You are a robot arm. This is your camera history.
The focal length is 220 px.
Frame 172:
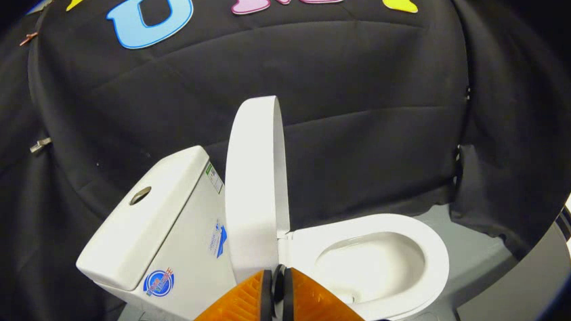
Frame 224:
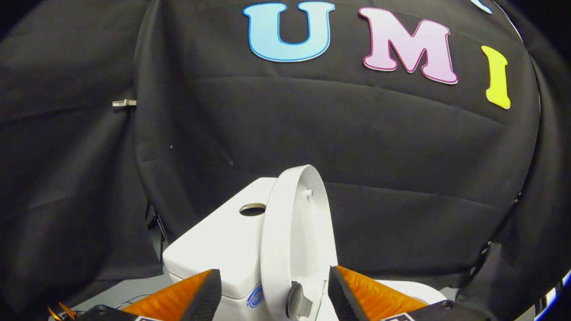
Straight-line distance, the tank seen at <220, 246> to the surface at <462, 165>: 0.887 m.
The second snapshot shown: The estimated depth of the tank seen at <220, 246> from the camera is 0.273 m.
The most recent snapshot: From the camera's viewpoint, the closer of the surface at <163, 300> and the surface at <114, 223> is the surface at <163, 300>.
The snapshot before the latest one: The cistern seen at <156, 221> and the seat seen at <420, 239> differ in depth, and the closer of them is the cistern.
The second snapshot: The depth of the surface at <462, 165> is 0.668 m.
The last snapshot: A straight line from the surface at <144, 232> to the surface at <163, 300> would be 1.221 m long.
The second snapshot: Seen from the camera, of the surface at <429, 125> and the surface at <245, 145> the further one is the surface at <245, 145>.
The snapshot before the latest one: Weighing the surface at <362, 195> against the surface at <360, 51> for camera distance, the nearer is the surface at <360, 51>.
